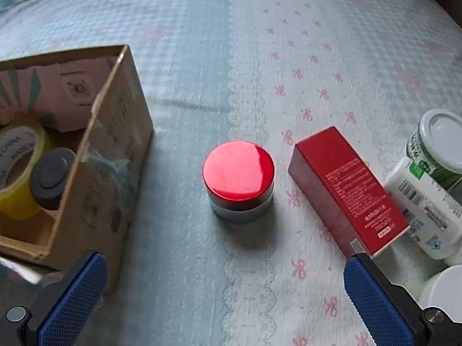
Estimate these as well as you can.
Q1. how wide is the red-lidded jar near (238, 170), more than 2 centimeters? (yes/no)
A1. yes

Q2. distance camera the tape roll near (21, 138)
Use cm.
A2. Approximately 24.9 centimeters.

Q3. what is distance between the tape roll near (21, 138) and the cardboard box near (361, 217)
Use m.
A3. approx 0.324 meters

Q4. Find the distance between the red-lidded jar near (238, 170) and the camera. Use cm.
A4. I'd estimate 20.9 centimeters.

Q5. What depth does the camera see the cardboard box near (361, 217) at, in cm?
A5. It's roughly 18.6 centimeters from the lens.

